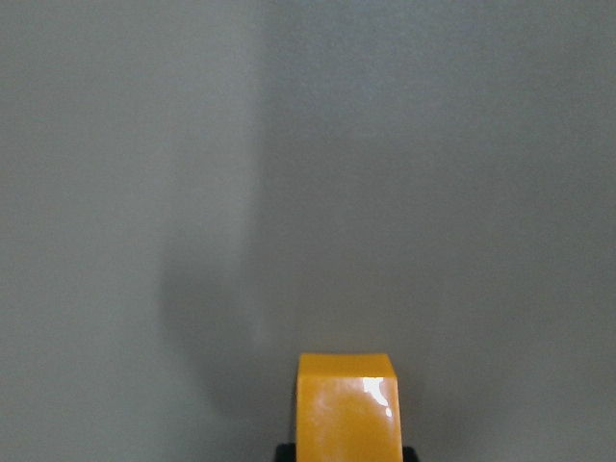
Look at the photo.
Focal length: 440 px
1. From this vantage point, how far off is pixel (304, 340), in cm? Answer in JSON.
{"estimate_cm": 15.9}
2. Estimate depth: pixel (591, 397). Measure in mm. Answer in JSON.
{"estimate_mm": 156}
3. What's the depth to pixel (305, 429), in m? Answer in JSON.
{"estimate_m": 0.128}
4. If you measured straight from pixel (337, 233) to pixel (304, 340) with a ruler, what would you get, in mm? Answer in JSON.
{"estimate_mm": 40}
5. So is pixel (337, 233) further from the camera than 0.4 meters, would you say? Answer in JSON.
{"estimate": false}
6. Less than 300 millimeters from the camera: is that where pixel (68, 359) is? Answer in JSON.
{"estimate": true}
